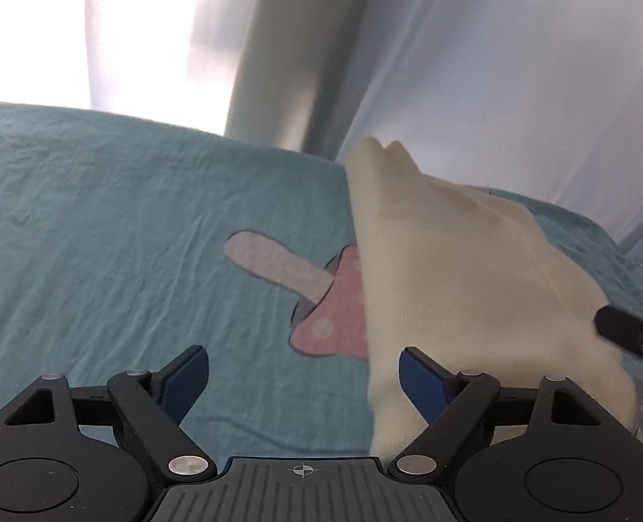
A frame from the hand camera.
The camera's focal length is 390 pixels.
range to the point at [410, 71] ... 15.2 inches
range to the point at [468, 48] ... 14.3 inches
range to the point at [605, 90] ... 14.8 inches
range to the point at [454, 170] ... 19.4 inches
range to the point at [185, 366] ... 4.3 inches
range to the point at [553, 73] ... 14.7 inches
